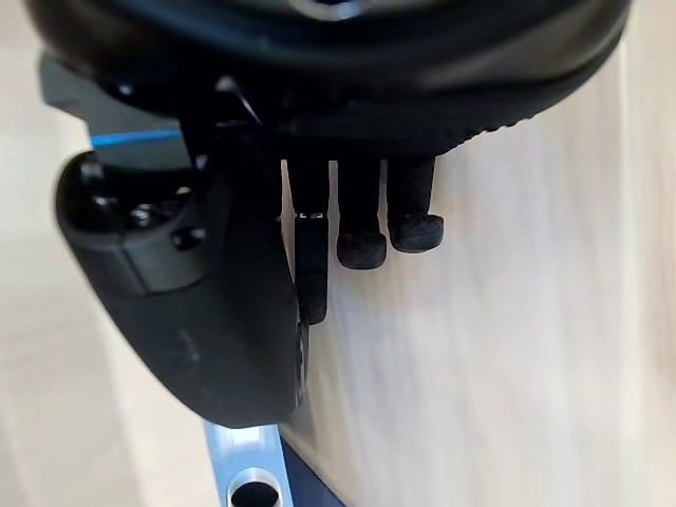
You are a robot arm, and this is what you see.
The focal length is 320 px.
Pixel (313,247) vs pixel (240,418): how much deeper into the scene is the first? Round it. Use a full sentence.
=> Pixel (313,247) is more remote from the camera than pixel (240,418) by 5 centimetres.
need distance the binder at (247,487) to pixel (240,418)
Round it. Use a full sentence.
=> The vector from the binder at (247,487) to pixel (240,418) has a length of 11 centimetres.
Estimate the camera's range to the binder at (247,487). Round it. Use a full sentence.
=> From the lens, the binder at (247,487) is about 15 centimetres away.
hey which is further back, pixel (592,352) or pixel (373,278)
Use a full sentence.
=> From the camera's viewpoint, the farther of pixel (592,352) and pixel (373,278) is pixel (373,278).
